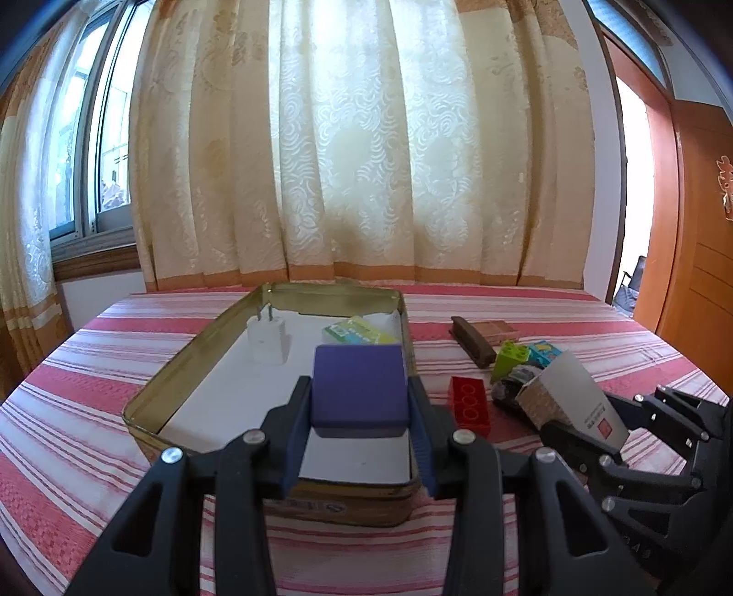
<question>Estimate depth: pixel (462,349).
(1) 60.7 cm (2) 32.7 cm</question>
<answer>2</answer>
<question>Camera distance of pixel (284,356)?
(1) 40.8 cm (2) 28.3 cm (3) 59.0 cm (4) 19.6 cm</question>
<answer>2</answer>
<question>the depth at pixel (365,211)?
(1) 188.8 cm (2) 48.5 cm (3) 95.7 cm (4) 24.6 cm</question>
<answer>2</answer>
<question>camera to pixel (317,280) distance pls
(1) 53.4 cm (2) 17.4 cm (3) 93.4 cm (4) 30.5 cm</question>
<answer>1</answer>
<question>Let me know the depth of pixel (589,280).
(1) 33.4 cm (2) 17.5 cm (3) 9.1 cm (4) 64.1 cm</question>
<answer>4</answer>
